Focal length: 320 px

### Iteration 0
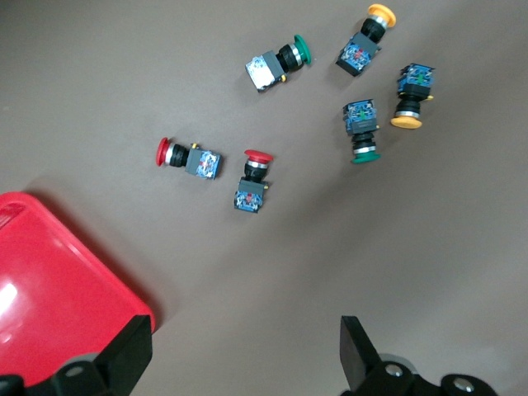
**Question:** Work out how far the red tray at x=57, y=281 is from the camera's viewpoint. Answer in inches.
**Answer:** 17.5 inches

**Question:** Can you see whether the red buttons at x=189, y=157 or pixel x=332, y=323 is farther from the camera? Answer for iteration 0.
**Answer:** Pixel x=332, y=323


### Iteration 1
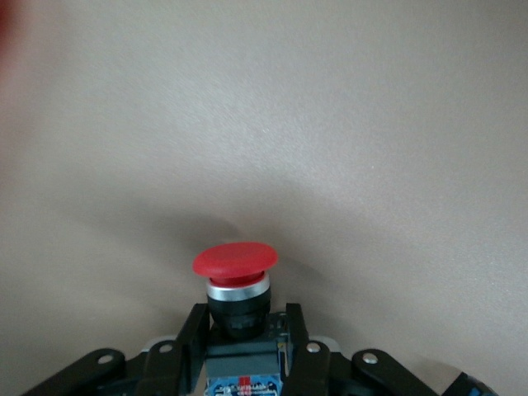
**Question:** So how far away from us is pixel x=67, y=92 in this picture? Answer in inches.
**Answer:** 6.6 inches

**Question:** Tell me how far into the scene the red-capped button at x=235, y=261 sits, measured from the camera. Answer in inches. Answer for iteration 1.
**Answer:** 5.9 inches


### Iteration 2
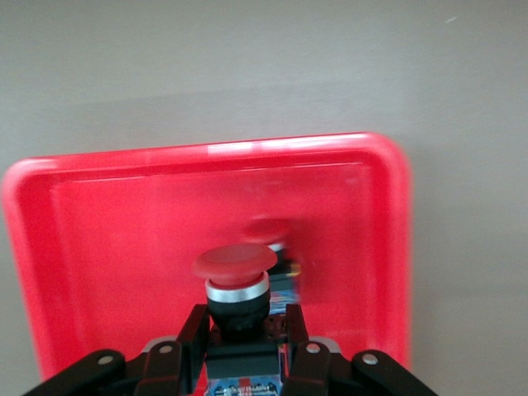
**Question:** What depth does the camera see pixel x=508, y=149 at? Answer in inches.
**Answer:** 10.1 inches

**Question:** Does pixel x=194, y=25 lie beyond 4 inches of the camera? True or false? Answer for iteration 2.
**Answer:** True

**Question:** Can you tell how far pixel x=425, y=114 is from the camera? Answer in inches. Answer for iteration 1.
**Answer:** 6.8 inches


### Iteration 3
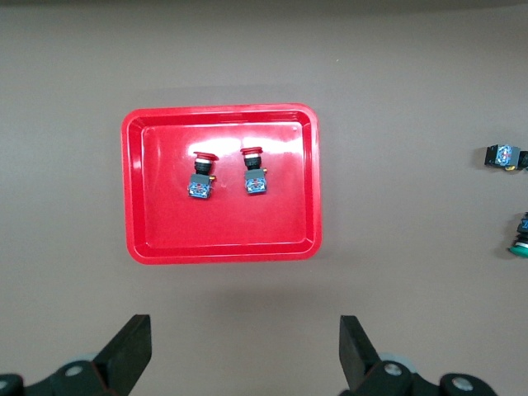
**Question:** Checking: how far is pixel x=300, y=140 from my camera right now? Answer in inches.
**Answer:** 22.2 inches

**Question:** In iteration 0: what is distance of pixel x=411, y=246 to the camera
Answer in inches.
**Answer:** 18.6 inches

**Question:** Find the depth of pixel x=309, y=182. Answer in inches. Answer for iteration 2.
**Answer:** 10.7 inches

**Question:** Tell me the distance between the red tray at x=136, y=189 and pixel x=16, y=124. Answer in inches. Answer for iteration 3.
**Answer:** 9.9 inches

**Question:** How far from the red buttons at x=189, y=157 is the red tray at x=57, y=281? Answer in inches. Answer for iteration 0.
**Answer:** 10.4 inches

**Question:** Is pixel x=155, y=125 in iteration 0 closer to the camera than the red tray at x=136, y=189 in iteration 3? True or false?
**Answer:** True

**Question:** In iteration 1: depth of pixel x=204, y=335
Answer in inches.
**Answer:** 5.7 inches

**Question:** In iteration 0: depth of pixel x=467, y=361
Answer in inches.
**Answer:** 20.1 inches

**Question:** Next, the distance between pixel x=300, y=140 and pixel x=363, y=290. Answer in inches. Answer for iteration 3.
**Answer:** 11.5 inches

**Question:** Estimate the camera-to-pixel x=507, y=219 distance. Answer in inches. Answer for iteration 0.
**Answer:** 18.7 inches

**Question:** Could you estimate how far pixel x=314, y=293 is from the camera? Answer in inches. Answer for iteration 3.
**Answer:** 22.7 inches

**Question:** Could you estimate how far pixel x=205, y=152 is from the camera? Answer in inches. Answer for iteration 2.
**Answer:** 9.6 inches

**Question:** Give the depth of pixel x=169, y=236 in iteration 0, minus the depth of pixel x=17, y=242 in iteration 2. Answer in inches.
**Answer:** 6.9 inches

